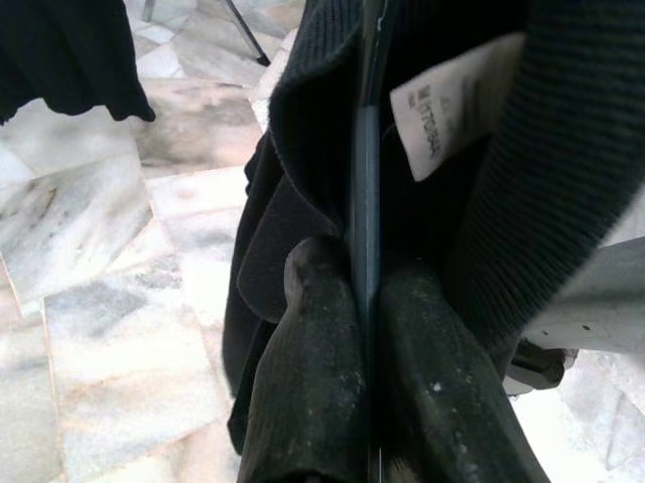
### Which lies at a shorter distance from the camera: point <189, 164> or the white label @ <458, 100>? Reply in plain English.
The white label @ <458, 100> is nearer the lens.

### Distance from camera: which is greater, point <346, 338> or point <30, 174>? Reply in plain English.
The farther one is point <30, 174>.

### how far away is the white label @ <458, 100> from point <42, 409>
Reply in plain English.
Close to 90.9 cm.

